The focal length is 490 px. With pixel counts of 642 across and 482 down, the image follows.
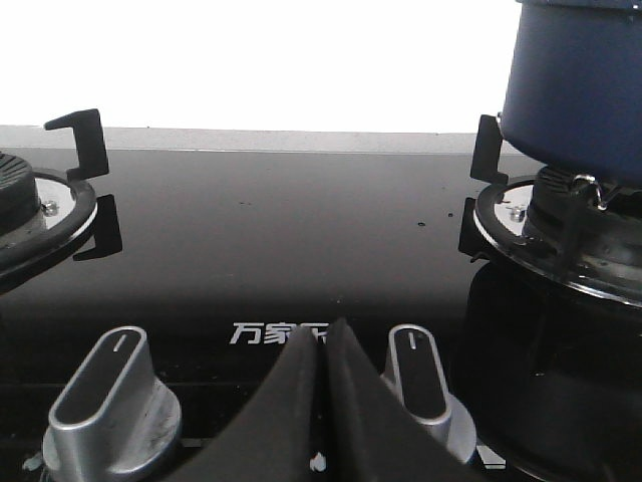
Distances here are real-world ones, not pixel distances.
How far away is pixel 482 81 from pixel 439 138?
3.06 inches

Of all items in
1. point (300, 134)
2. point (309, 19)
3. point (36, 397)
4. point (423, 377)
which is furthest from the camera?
point (300, 134)

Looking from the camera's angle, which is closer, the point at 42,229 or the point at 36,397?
the point at 36,397

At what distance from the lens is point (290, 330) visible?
0.236 meters

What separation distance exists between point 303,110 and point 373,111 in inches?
3.09

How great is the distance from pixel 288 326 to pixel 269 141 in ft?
1.030

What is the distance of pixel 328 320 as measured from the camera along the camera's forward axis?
0.244m

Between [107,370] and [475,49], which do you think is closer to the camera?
[107,370]

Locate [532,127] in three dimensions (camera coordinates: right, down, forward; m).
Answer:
(0.117, -0.052, 0.277)

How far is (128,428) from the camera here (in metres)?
0.151

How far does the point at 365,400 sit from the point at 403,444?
0.041 feet

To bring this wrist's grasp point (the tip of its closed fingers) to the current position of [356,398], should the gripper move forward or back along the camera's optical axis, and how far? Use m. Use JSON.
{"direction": "back", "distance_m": 0.035}

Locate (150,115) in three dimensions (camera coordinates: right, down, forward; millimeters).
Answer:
(-188, -116, 549)

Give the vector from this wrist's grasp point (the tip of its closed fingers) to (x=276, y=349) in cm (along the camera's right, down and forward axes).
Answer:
(-2.0, 2.5, 10.7)

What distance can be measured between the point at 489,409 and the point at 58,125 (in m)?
0.330

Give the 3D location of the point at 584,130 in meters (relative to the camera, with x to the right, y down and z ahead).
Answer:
(0.131, -0.045, 0.248)

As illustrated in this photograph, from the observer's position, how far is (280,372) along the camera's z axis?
0.089 m

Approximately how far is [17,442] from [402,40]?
0.478 meters

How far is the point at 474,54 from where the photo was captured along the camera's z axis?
0.530 m

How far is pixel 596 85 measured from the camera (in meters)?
0.239

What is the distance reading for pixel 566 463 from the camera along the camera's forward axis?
0.176 m

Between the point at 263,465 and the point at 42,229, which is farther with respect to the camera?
the point at 42,229

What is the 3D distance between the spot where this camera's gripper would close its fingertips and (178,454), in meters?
0.085

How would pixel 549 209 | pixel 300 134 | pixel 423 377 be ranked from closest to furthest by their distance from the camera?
pixel 423 377 → pixel 549 209 → pixel 300 134

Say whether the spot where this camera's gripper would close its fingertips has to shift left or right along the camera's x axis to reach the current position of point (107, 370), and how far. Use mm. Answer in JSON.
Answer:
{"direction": "left", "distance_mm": 65}

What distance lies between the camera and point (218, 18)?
508 millimetres

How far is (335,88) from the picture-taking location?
1.777 feet
